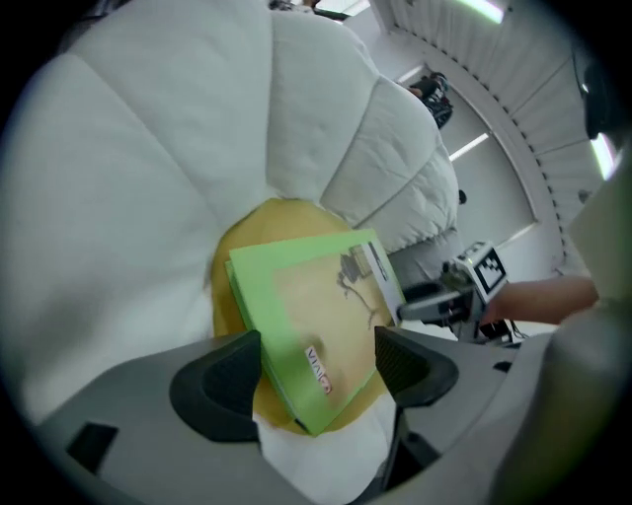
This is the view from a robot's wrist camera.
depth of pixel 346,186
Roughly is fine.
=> approximately 27 cm
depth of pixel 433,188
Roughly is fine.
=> approximately 29 cm
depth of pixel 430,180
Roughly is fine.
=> approximately 29 cm
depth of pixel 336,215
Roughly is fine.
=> approximately 30 cm
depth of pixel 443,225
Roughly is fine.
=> approximately 33 cm
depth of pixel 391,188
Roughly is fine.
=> approximately 29 cm
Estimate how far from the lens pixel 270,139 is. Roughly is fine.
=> approximately 15 cm
